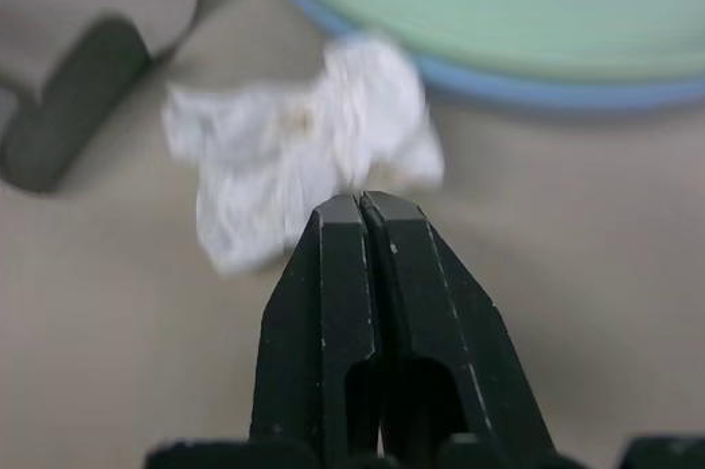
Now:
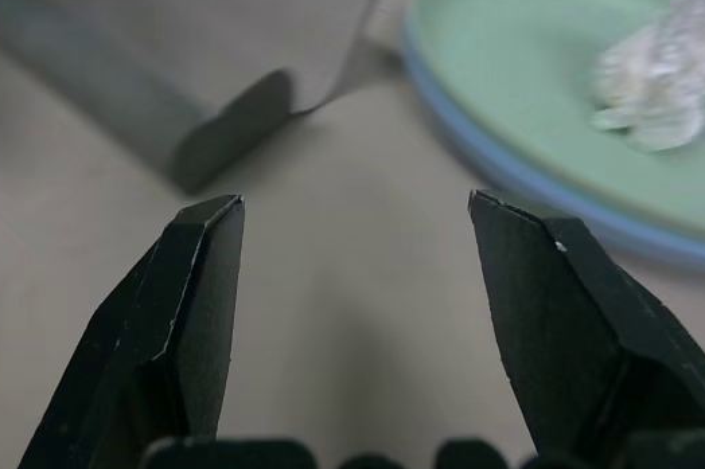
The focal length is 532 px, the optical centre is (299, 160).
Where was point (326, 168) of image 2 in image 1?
hidden
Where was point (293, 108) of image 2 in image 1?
[150, 49]
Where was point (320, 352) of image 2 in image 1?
[223, 332]
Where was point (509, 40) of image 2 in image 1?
out of view
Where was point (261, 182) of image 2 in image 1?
[131, 148]
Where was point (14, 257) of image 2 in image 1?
out of view
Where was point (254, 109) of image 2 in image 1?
[91, 70]
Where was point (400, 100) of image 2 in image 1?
out of view
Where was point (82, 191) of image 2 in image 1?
out of view
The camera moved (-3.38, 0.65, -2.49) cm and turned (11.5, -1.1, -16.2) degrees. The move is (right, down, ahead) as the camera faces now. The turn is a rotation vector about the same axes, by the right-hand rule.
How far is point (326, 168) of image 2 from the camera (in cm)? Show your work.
In image 1: hidden, so can't triangulate
Estimated depth ≈ 18.3 cm
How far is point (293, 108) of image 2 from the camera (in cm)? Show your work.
In image 1: (150, 49)
Lens distortion: small
Corrected for the turn = (150, 49) rotated by (-11.5, 1.1, 16.2) degrees = (186, 122)
Parallax in x = 186 - 293 = -107 px
Pixels from centre = 186 - 299 = -113 px
Depth = (focal length × move right - pixels from centre × move ahead) / parallax = (532 × (-3.38) - (-113) × (-2.49)) / (-107) = (-1798.16 - 281.37) / (-107) = -2079.53 / (-107) = 19.4 cm
